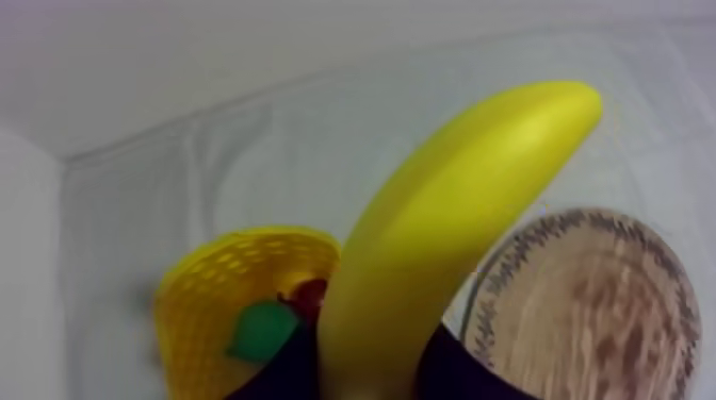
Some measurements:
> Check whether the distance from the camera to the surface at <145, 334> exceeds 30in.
no
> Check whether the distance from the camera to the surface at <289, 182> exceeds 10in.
yes
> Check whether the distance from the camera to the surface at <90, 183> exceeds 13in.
yes
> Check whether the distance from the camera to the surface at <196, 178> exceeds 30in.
no
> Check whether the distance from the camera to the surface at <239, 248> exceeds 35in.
no
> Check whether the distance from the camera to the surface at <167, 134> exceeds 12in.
yes
